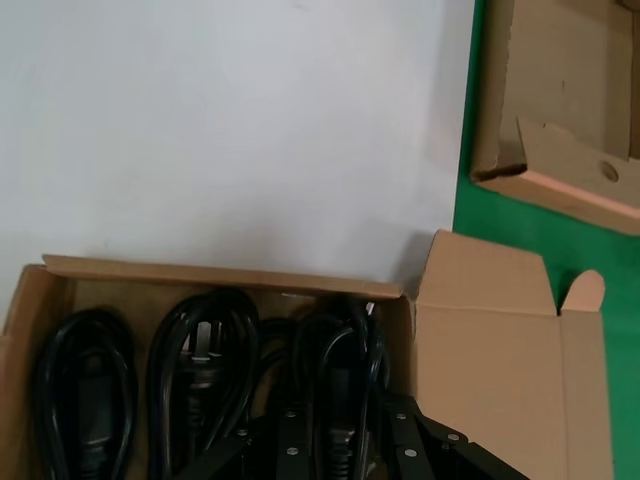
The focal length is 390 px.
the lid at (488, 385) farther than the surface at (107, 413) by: 7.5 centimetres.
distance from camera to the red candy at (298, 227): Not in frame.
